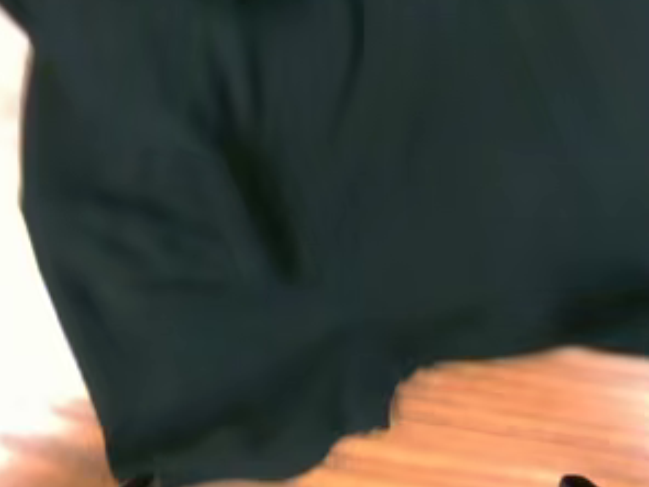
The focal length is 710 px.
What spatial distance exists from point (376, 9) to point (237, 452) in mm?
224

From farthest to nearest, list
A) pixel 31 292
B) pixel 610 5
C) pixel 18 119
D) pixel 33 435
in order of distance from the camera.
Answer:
pixel 33 435 → pixel 31 292 → pixel 18 119 → pixel 610 5

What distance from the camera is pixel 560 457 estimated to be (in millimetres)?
373

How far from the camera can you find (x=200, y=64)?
30.6cm

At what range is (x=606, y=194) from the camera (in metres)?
0.326

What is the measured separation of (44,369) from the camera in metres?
0.361

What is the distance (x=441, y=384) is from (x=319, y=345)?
2.65 inches

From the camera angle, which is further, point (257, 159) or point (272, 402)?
point (272, 402)

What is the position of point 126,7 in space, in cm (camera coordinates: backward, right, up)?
(-29.9, -8.1, 9.7)

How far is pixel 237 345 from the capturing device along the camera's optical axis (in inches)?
13.74

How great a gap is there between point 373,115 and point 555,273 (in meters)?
0.115

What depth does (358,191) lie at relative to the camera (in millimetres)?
325

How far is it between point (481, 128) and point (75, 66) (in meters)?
0.177

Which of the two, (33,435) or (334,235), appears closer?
(334,235)

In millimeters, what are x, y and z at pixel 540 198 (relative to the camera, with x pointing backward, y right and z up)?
(-325, 100, 21)

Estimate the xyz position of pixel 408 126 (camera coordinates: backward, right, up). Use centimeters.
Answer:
(-31.6, 3.8, 5.2)

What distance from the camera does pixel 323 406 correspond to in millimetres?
358

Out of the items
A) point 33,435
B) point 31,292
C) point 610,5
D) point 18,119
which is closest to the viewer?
point 610,5

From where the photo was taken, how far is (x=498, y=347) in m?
0.350

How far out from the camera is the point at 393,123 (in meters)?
0.316

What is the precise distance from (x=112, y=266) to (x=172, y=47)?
10.4cm

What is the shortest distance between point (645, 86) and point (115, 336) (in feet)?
0.894

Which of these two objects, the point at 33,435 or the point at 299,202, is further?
the point at 33,435
